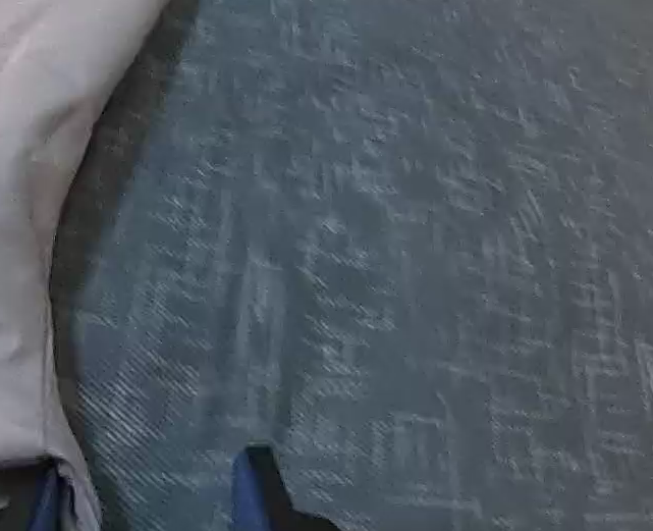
| pixel <411, 427> distance to camera | 146 millimetres |
| camera depth of pixel <487, 57> | 266 millimetres |
| pixel <601, 376> distance from lens | 174 millimetres |
| pixel <106, 290> range from camera | 141 millimetres |
| range to pixel <29, 294> | 116 millimetres |
| distance from pixel <411, 427> to pixel <351, 207> | 67 millimetres |
